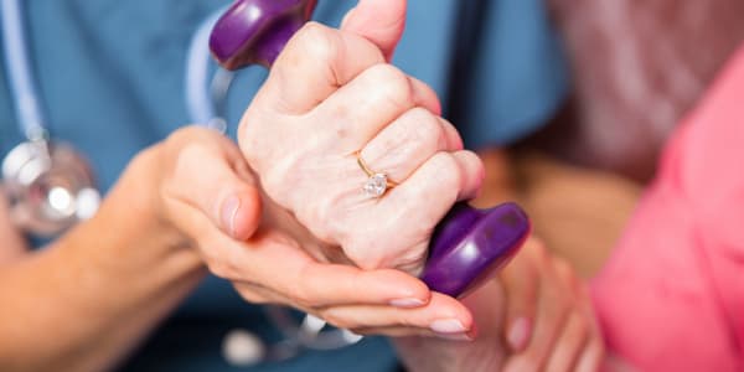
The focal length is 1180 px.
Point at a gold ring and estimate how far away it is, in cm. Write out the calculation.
Location: (373, 179)
Edges: (354, 153), (385, 192)
Apparent size = √((385 − 354)² + (192 − 153)²) = 50 px
True size ≈ 1.9 cm
Depth = focal length × true size ÷ apparent size = 1180 × 1.9 ÷ 50 = 44.8 cm
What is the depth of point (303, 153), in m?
0.451
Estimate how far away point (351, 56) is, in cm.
44.3
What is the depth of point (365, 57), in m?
0.449
